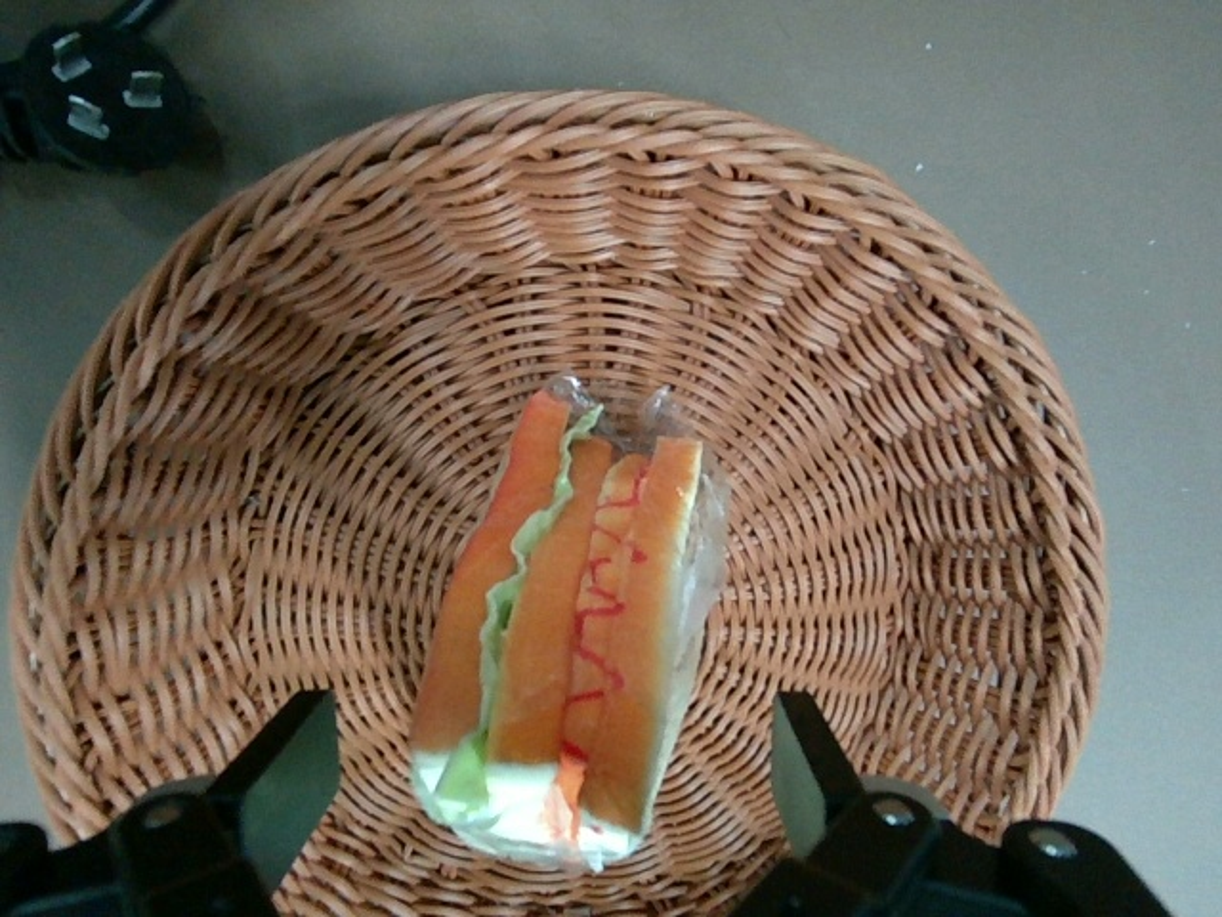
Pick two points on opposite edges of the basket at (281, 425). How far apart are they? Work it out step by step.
Physical size ≈ 27.6 cm
Opposite edges: (29, 503), (1095, 503)
Size in pixels = 1095 − 29 = 1066 px
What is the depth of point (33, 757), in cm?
18.9
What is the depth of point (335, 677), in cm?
23.3
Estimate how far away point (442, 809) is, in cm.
12.6
